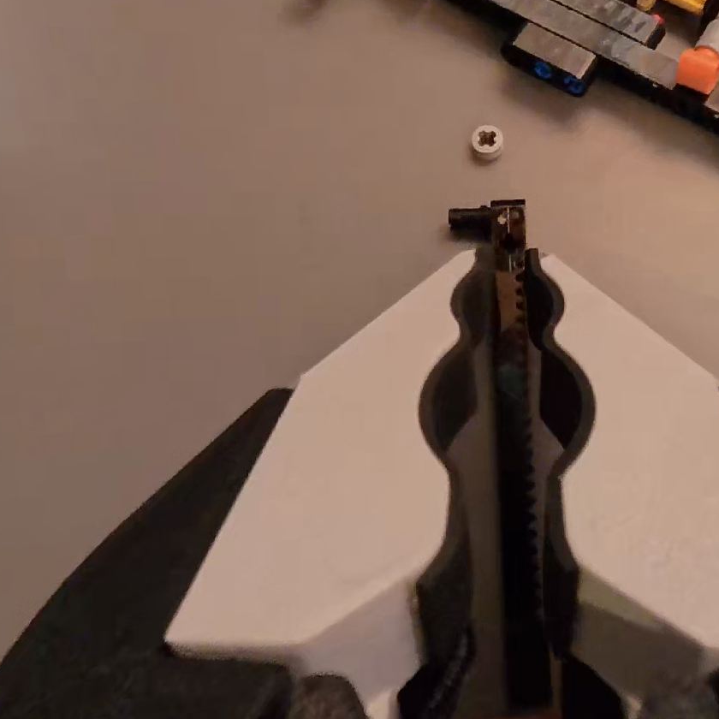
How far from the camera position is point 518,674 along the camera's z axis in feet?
0.44

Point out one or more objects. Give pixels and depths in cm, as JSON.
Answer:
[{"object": "small black pin", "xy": [469, 216], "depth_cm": 15.4}, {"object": "small grey bush", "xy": [489, 142], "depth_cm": 16.2}]

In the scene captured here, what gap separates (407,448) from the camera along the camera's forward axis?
0.280 ft

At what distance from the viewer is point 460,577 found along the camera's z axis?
76 millimetres

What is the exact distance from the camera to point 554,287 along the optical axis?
11.2 centimetres

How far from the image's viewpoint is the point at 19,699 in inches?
2.70
